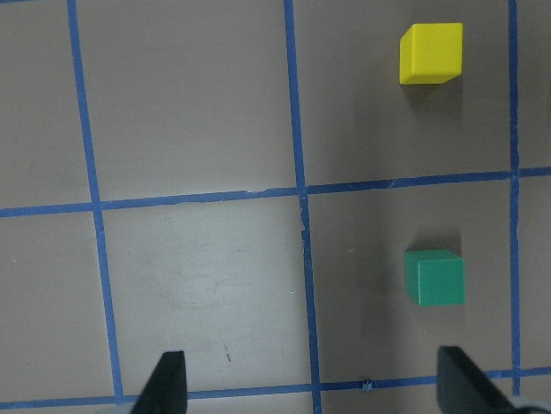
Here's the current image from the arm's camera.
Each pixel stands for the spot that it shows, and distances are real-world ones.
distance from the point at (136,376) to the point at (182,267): 0.149 meters
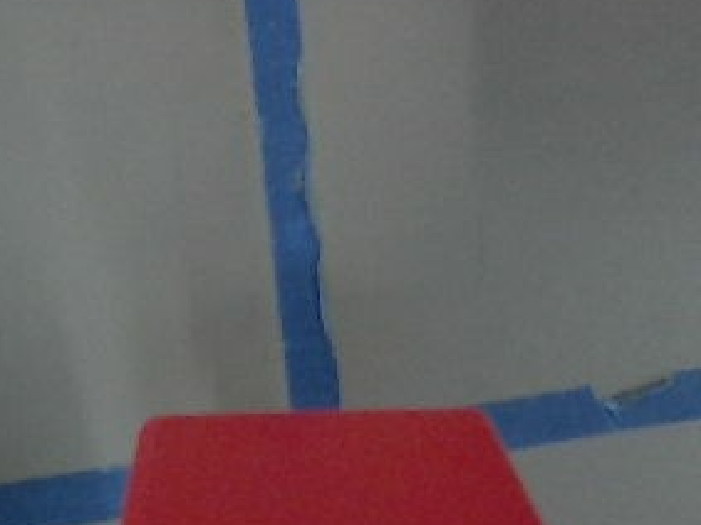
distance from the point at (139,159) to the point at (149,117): 0.008 meters
